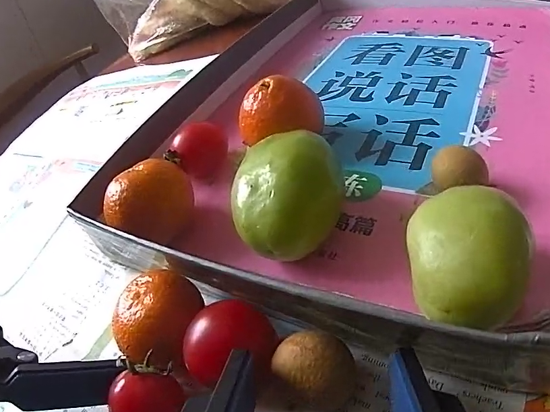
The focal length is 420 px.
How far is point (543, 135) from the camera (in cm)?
17.9
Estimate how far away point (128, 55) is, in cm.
47.7
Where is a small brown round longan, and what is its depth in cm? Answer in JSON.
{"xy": [313, 369], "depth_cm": 12.0}
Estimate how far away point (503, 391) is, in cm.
12.3
